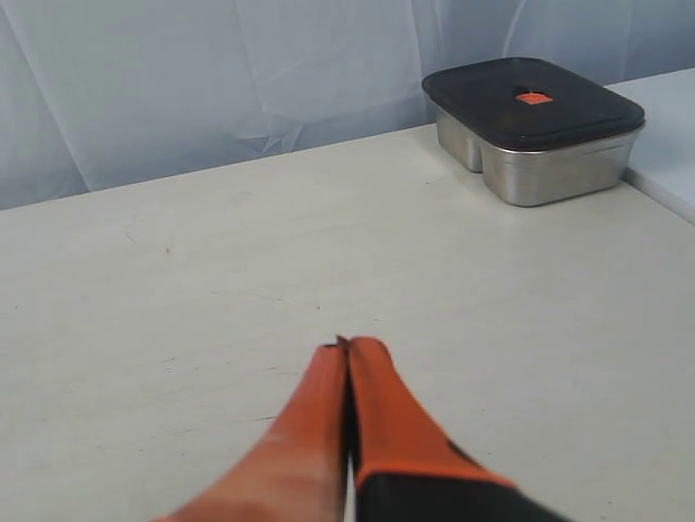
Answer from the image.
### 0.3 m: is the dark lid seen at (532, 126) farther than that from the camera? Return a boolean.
true

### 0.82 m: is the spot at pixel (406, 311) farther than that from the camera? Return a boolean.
false

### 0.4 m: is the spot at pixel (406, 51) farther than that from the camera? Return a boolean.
true

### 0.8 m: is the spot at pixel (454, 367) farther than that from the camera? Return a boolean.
false

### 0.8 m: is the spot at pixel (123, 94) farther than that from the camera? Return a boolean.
false

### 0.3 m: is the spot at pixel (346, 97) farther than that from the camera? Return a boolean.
true

